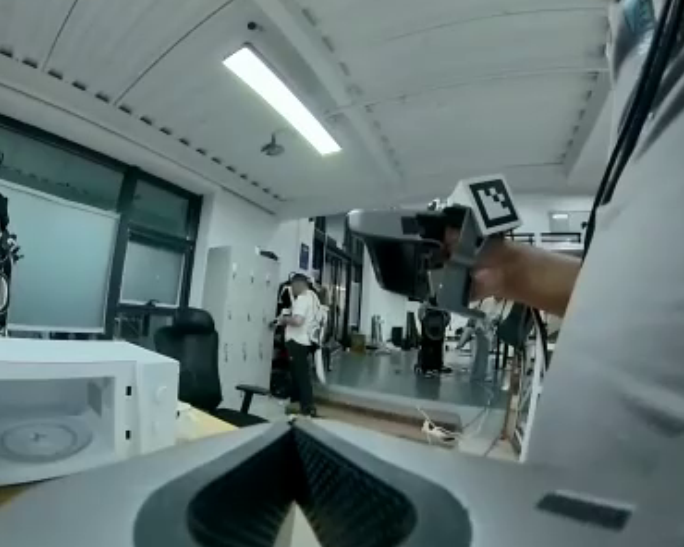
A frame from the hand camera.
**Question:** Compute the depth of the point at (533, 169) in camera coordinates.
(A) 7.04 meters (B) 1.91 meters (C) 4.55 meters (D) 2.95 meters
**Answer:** D

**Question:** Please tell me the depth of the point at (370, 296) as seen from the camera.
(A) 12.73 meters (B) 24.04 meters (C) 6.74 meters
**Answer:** C

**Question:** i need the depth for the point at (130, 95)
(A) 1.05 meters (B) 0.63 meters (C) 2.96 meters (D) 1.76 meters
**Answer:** D

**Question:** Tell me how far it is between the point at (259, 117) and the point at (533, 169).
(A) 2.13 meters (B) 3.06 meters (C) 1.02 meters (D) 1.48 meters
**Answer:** B

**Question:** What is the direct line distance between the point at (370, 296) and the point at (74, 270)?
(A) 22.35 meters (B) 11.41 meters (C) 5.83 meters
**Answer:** C

